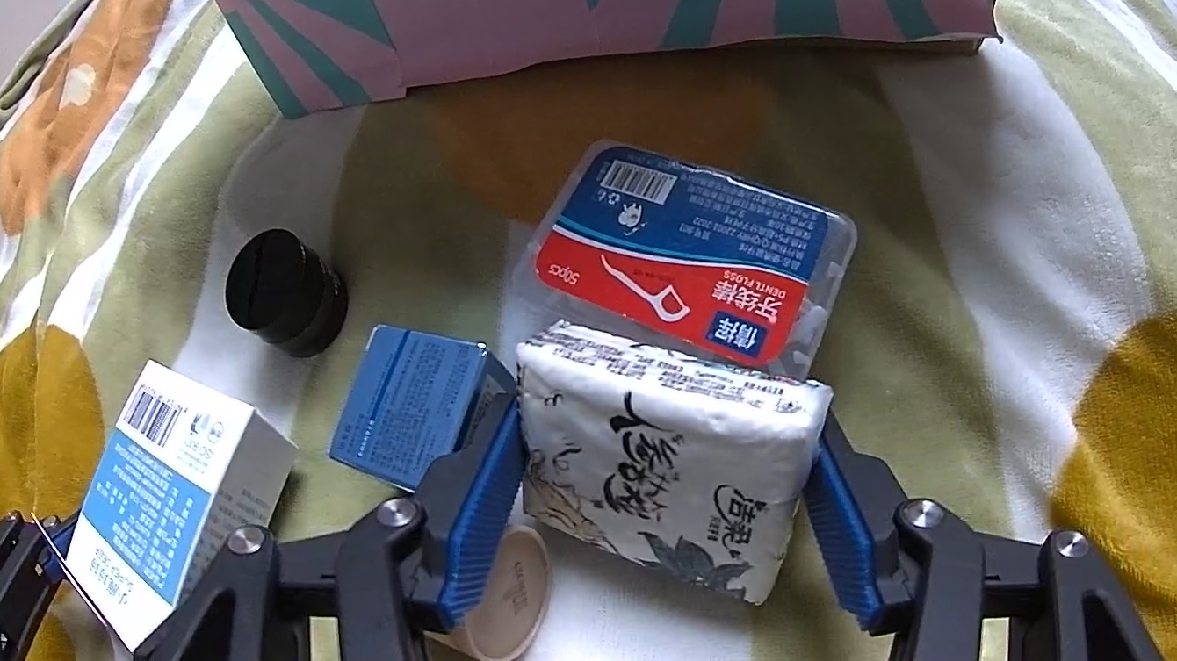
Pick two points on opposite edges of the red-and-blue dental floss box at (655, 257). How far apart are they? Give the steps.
True span ≈ 7.3 cm
Endpoints: (538, 226), (833, 305)
Span in the image = √((833 - 538)² + (305 - 226)²) = 305 px
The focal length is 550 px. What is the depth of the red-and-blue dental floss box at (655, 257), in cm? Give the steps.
Distance = focal length · true span / span in the image = 550 · 7.3 / 305 = 13.2 cm
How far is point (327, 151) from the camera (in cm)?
17.1
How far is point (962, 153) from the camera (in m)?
0.142
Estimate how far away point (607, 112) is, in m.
0.164
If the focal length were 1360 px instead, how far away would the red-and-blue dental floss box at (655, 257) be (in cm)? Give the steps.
Distance = focal length · true span / span in the image = 1360 · 7.3 / 305 = 32.6 cm
